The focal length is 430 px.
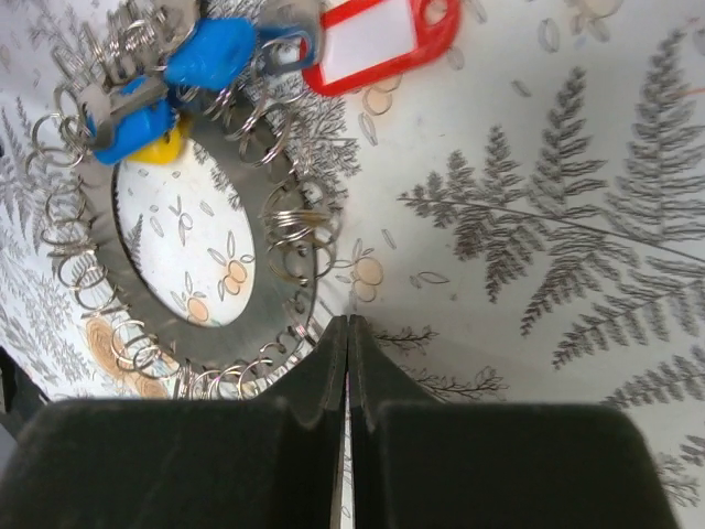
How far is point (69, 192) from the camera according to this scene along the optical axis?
0.715 feet

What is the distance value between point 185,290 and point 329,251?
0.085m

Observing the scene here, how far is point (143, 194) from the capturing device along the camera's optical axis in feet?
0.618

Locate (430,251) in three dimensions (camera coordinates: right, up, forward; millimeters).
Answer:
(23, 5, 129)

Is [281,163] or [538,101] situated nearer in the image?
[538,101]

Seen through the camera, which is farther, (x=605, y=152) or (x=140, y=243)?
(x=140, y=243)

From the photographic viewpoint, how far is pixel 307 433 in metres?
0.043

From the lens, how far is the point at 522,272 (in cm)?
11.8

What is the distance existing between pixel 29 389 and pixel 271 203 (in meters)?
0.335

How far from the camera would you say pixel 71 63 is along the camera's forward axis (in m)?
0.184

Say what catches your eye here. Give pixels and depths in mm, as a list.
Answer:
- red tag [380,40]: 116 mm

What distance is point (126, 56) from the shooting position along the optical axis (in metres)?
0.166

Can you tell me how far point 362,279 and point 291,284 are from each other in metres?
0.030

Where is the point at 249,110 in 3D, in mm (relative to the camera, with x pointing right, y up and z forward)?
(-34, 53, 143)

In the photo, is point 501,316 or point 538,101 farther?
point 501,316

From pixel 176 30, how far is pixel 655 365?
0.177 metres

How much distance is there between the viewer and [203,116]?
152mm

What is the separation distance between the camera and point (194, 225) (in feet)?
0.585
